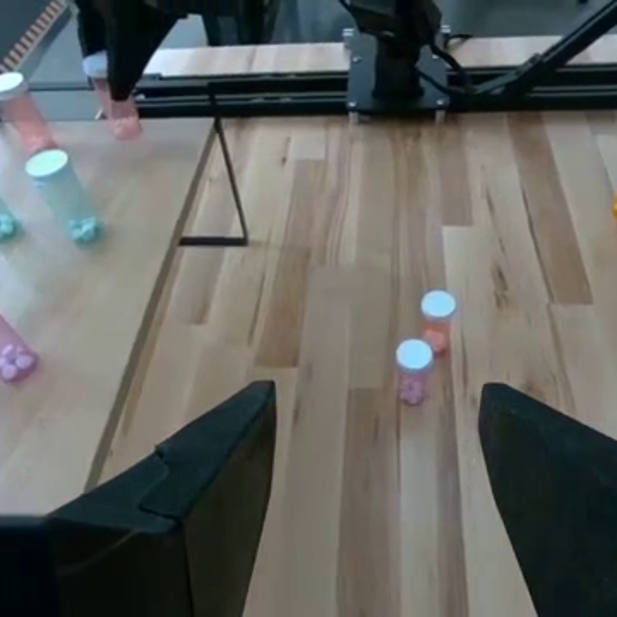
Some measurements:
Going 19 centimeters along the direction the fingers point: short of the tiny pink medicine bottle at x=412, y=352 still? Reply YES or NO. YES
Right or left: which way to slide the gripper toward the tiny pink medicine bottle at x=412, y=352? right
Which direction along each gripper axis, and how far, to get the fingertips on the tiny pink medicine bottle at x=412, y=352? 4.4 centimeters right, 11.3 centimeters down and 28.1 centimeters forward
